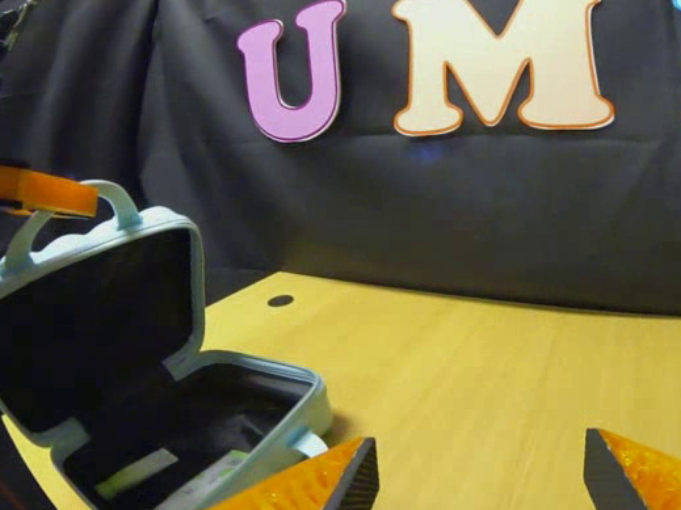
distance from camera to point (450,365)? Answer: Approximately 21.8 inches.
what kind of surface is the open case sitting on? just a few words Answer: a yellow wooden table
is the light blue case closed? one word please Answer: no
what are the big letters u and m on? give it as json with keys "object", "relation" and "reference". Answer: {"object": "letters u and m", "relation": "on", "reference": "black cloth backdrop"}
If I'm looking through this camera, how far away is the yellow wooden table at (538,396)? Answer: Approximately 17.7 inches.
